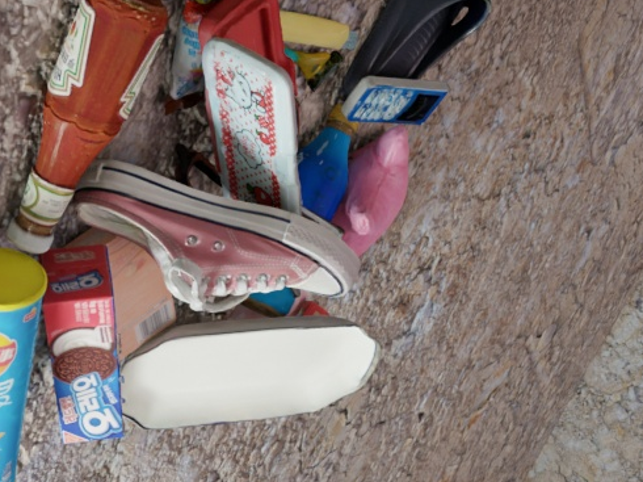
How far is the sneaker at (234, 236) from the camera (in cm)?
94.6
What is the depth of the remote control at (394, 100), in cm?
118.3
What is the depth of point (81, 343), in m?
0.965
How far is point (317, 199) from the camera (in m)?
1.141
